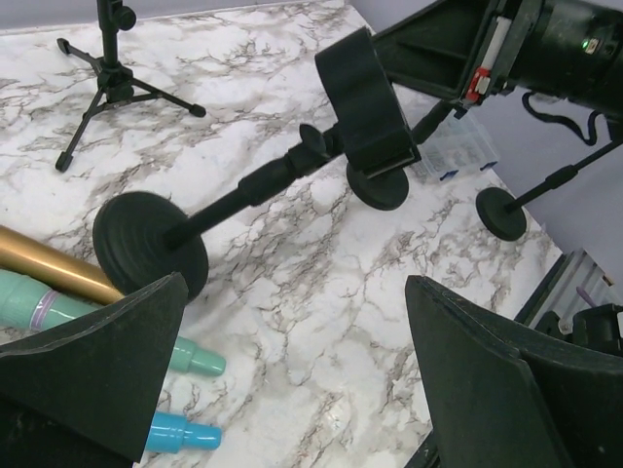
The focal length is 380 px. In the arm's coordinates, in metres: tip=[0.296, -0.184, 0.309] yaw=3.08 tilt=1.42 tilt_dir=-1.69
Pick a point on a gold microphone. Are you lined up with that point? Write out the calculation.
Gold microphone: at (24, 255)
Spot straight below the gripper: (197, 395)
Offset right in the image ≈ -0.172 m
Offset up in the image ≈ 0.100 m
Image right, in the arm's axes = (cos(yaw), sin(yaw)) = (cos(3.08), sin(3.08)) = (-0.998, 0.062)
Image up, in the arm's axes = (-sin(yaw), cos(yaw)) = (-0.062, -0.998)
Move = offset right × image right + offset up × image up = -0.172 × (-0.998, 0.062) + 0.100 × (-0.062, -0.998) = (0.165, -0.110) m
Goal = tip + move = (0.296, -0.184) + (0.165, -0.110) = (0.461, -0.294) m
Length of the move = √(0.165² + (-0.110)²) = 0.198 m
Lined up (within 0.02 m)? 0.198 ≥ 0.02, so no
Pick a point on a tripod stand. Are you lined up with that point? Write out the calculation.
Tripod stand: at (118, 82)
Spot straight below the gripper: (197, 395)
Offset right in the image ≈ -0.148 m
Offset up in the image ≈ 0.318 m
Image right, in the arm's axes = (cos(yaw), sin(yaw)) = (cos(3.08), sin(3.08)) = (-0.998, 0.062)
Image up, in the arm's axes = (-sin(yaw), cos(yaw)) = (-0.062, -0.998)
Move = offset right × image right + offset up × image up = -0.148 × (-0.998, 0.062) + 0.318 × (-0.062, -0.998) = (0.128, -0.327) m
Goal = tip + move = (0.296, -0.184) + (0.128, -0.327) = (0.424, -0.511) m
Length of the move = √(0.128² + (-0.327)²) = 0.351 m
Lined up (within 0.02 m)? 0.351 ≥ 0.02, so no
